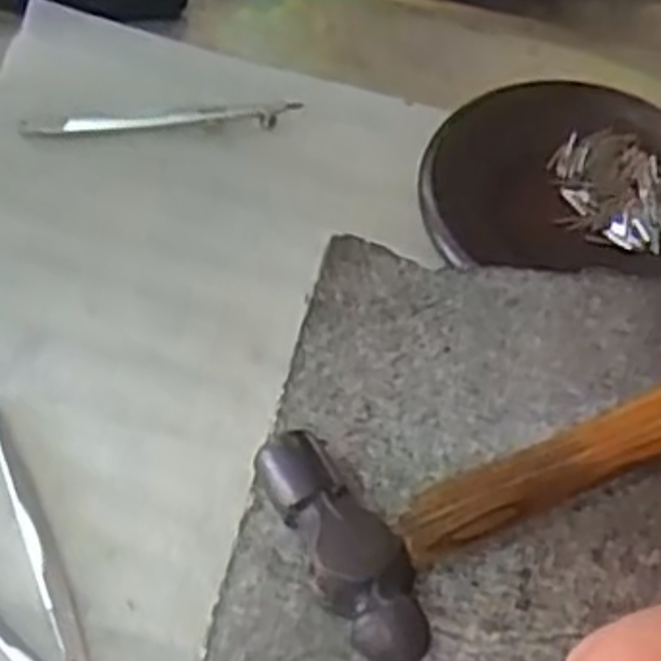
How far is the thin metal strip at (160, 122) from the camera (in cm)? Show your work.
Opposite edges: (18, 131), (303, 108)
Actual size ≈ 11.1 cm
Size in pixels = sqrt((303 - 18)^2 + (131 - 108)^2) = 286 px
Focal length ≈ 1100 px
Depth = focal length * actual size / size in pixels = 1100 * 11.1 / 286 = 42.7 cm
